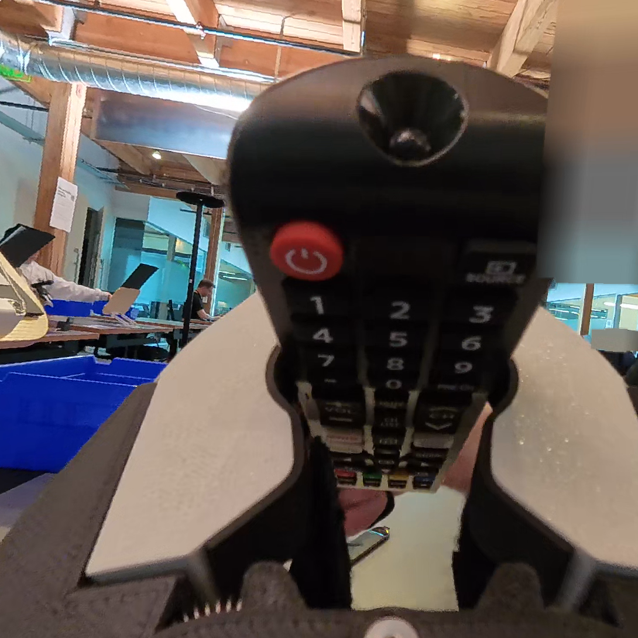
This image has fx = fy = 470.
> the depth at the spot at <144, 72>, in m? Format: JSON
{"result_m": 4.042}
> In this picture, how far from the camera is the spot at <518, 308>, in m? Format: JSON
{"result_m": 0.068}
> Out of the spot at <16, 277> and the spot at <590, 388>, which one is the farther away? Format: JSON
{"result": "spot at <16, 277>"}
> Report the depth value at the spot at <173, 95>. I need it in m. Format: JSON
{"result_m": 4.124}
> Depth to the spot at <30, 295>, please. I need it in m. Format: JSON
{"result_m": 0.431}
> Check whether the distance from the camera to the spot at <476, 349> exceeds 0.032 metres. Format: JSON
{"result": true}
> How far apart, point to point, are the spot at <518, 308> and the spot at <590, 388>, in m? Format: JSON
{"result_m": 0.028}
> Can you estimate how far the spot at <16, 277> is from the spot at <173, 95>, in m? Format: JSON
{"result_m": 4.192}
